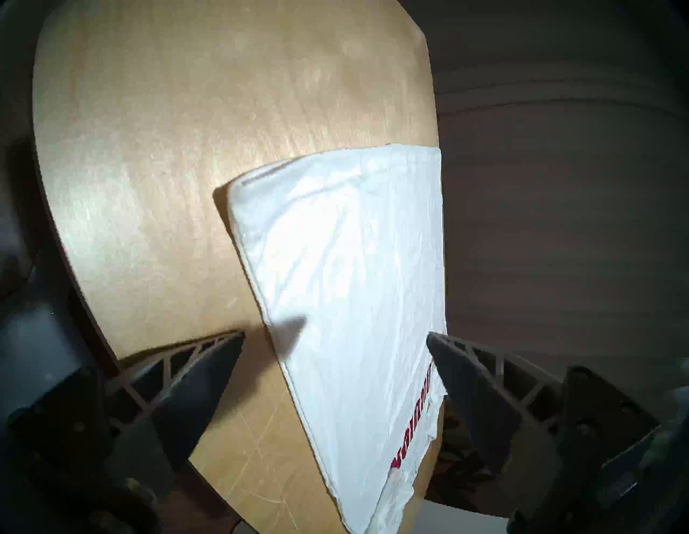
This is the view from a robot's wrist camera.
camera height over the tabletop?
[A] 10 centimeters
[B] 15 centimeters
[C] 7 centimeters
[A] 10 centimeters
